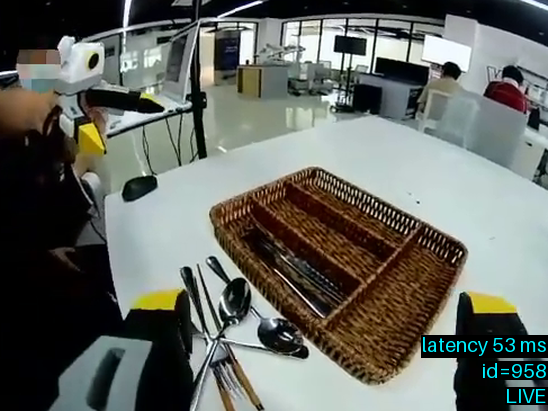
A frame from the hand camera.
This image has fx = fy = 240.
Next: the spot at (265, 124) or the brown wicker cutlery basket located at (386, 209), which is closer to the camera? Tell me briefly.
The brown wicker cutlery basket located at (386, 209) is nearer the lens.

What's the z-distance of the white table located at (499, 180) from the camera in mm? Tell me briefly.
542 mm.

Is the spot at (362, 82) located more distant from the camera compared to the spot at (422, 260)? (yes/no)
Yes

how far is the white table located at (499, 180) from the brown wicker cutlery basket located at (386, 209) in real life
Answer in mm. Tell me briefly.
About 597 mm, straight-line.

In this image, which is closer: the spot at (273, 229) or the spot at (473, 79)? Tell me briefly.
The spot at (273, 229) sits closer.

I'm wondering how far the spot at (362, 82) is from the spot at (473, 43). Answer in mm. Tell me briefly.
Looks like 2717 mm.

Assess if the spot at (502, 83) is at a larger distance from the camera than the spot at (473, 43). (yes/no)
No

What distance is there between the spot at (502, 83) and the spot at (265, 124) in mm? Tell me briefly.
~3165 mm

